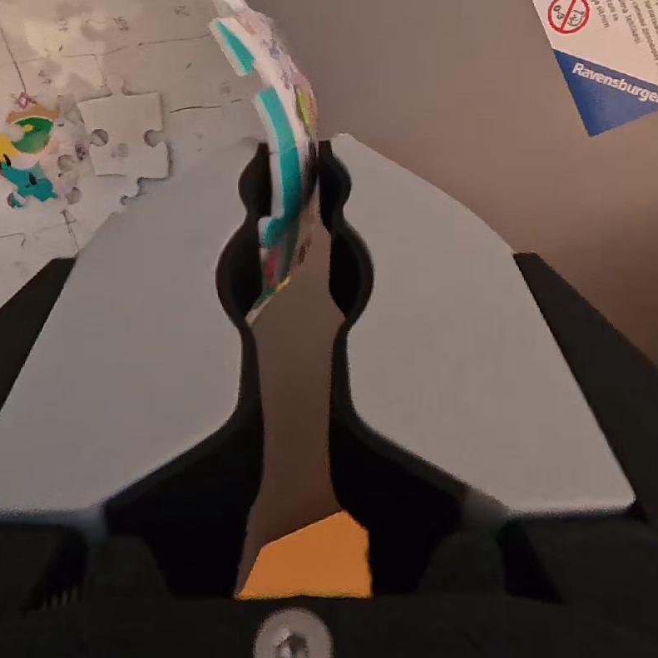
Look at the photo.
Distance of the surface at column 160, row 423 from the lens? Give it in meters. 0.075 m
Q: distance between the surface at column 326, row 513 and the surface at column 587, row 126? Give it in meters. 0.166 m
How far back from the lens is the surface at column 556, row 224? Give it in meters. 0.217 m
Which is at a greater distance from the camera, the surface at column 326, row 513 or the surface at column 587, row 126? the surface at column 326, row 513
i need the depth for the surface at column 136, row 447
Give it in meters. 0.073 m
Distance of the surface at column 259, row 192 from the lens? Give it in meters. 0.119 m
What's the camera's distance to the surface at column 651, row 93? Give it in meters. 0.198 m
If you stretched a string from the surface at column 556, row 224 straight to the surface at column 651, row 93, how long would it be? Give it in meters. 0.049 m
